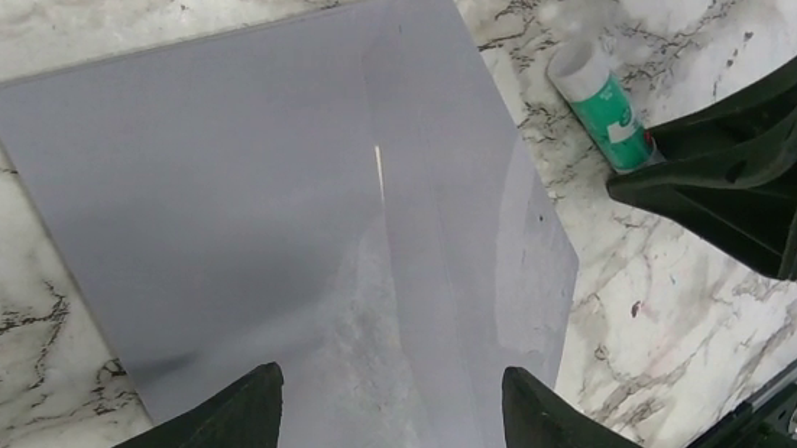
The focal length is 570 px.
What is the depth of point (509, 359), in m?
0.24
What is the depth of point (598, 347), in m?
0.30
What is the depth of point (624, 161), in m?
0.24
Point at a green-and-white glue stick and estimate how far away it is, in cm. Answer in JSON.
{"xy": [580, 75], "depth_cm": 20.9}
